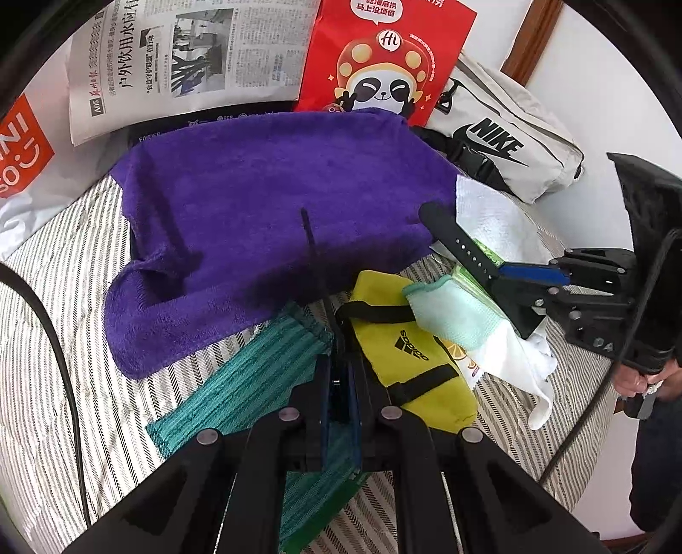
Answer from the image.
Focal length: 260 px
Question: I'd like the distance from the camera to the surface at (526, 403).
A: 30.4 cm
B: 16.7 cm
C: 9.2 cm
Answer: B

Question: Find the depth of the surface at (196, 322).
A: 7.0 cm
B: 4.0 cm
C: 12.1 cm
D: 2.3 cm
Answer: C

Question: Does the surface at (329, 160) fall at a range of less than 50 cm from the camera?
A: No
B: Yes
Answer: B

